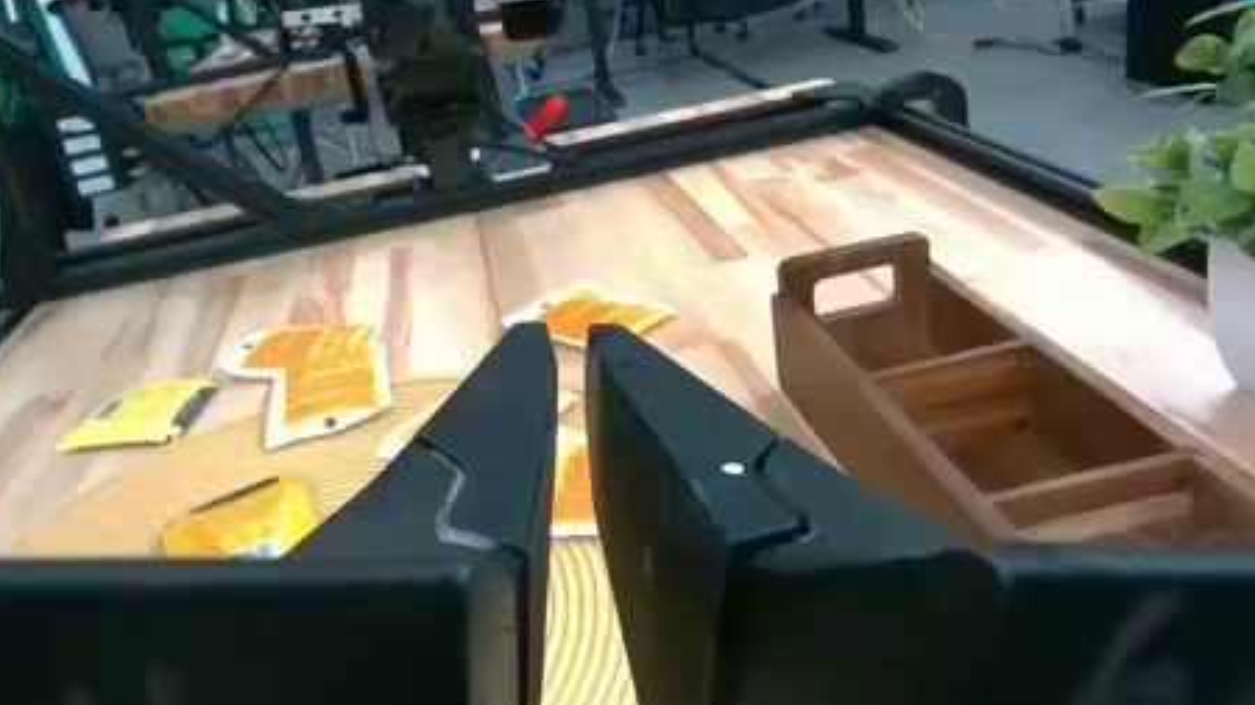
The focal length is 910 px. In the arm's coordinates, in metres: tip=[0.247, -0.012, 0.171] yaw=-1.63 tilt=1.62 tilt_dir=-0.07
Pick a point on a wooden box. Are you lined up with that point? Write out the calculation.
Wooden box: at (983, 430)
Going straight down, the gripper lands: below the image
Offset right in the image ≈ 0.145 m
Offset up in the image ≈ 0.213 m
Image right, in the arm's axes = (cos(yaw), sin(yaw)) = (cos(-1.63), sin(-1.63)) = (-0.059, -0.998)
Image up, in the arm's axes = (-sin(yaw), cos(yaw)) = (0.998, -0.059)
Move = offset right * image right + offset up * image up = 0.145 * (-0.059, -0.998) + 0.213 * (0.998, -0.059) = (0.204, -0.157) m
Target = tip + move = (0.247, -0.012) + (0.204, -0.157) = (0.451, -0.169) m
Length of the move = sqrt(0.204^2 + (-0.157)^2) = 0.257 m
Lined up (within 0.02 m)? 0.257 >= 0.02, so no
